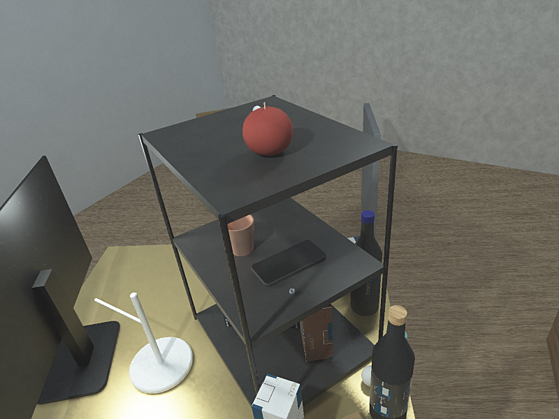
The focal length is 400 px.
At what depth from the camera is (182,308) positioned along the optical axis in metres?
1.138

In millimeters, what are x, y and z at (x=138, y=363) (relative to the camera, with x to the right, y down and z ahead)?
(-345, 378, 979)

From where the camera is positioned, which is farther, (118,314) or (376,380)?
(118,314)

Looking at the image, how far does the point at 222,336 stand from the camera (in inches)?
40.15

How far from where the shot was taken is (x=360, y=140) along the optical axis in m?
0.684

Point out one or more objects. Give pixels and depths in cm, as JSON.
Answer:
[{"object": "monitor", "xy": [44, 303], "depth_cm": 87.2}, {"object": "phone", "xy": [288, 262], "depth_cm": 82.3}, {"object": "bottle", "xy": [391, 369], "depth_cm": 70.7}, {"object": "cup", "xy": [242, 236], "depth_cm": 82.9}]

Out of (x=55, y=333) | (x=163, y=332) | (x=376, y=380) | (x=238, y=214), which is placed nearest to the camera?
(x=238, y=214)

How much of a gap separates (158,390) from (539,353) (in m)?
1.791

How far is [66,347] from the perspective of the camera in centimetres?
104.6

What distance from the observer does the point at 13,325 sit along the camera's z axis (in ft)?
2.514

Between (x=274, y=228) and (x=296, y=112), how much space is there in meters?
0.276

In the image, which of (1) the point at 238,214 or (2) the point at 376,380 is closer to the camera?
(1) the point at 238,214

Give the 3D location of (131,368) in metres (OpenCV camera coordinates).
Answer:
(-0.360, 0.386, 0.969)

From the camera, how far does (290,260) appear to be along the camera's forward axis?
2.715 ft

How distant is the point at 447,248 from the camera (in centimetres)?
254.0

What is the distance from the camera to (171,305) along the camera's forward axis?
1151 millimetres

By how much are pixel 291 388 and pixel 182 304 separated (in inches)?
21.54

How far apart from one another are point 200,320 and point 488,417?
133.8 centimetres
